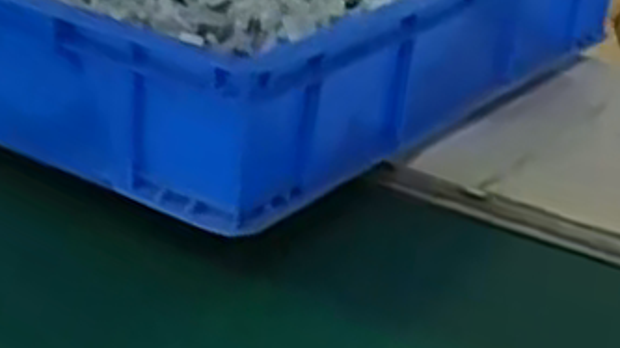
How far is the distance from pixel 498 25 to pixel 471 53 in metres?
0.042

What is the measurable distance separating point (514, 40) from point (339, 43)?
26.4 cm

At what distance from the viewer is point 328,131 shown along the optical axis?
2.837 ft

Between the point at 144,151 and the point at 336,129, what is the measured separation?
0.129m

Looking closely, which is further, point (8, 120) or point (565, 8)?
point (565, 8)

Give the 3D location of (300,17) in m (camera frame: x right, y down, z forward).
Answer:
(-0.007, -0.116, 0.998)

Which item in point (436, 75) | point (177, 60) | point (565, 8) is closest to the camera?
point (177, 60)

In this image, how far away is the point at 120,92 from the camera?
82.5cm

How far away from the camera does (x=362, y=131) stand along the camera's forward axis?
906 millimetres

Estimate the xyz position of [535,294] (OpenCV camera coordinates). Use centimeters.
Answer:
(14.1, 7.5, 83.6)

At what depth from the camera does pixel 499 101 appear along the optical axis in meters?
1.069

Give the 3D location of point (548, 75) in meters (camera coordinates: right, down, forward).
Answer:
(0.202, -0.084, 1.133)

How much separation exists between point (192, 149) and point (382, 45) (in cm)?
16.8

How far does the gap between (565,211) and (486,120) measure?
14.2cm

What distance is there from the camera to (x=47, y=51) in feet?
2.831

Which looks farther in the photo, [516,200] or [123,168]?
[516,200]

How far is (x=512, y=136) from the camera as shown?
3.354 feet

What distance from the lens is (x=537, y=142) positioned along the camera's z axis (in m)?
1.017

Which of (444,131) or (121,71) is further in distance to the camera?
(444,131)

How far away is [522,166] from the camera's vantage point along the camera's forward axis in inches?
38.68

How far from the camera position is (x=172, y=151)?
2.682ft

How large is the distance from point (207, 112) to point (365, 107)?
5.62 inches

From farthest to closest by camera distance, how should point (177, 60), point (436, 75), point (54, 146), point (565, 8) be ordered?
point (565, 8)
point (436, 75)
point (54, 146)
point (177, 60)
